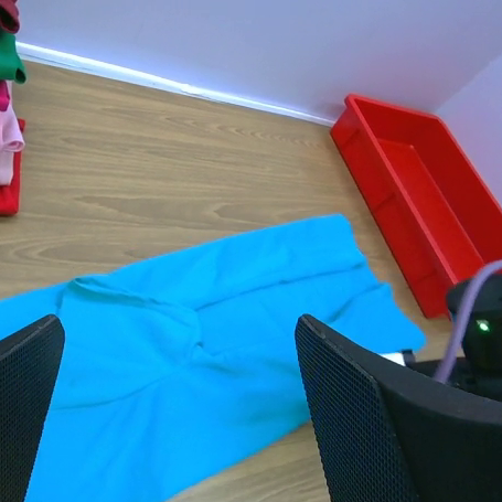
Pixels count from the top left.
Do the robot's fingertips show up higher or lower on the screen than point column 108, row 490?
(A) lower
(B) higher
B
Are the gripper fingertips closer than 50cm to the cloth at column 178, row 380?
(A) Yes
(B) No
A
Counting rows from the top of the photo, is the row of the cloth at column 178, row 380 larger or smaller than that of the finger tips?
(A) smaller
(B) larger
B
